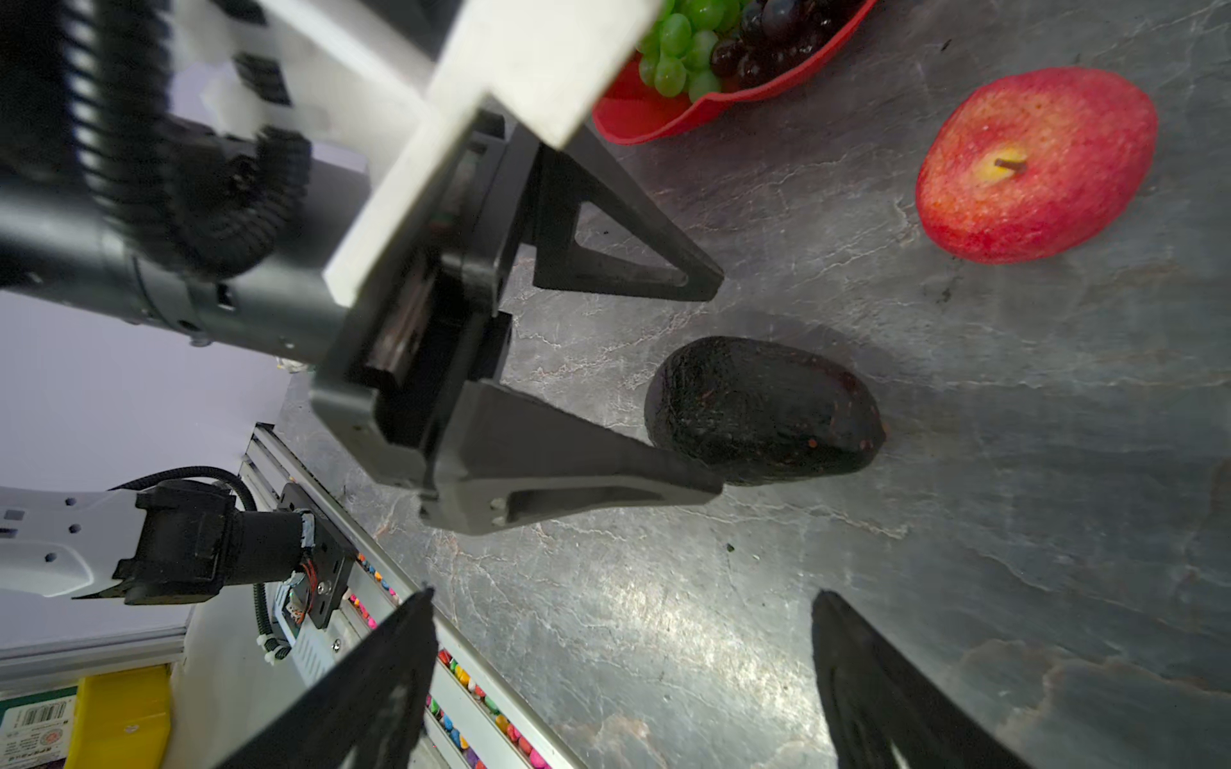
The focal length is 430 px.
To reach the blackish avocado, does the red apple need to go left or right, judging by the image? Left.
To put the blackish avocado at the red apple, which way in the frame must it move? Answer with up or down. Up.
